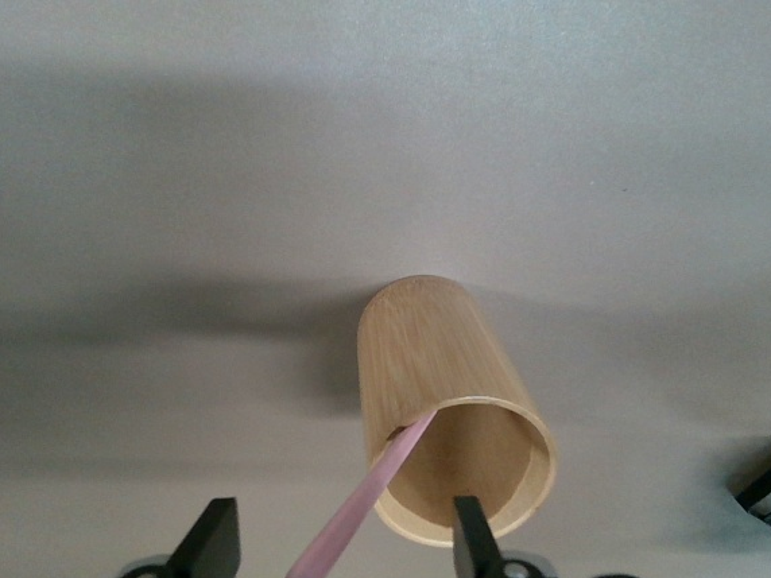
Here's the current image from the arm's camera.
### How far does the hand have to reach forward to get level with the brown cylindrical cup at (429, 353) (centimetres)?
6.6 cm

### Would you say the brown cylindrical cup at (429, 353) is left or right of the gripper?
right

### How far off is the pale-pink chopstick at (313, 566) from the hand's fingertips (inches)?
1.5 in

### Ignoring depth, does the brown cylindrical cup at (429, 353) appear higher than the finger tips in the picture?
yes

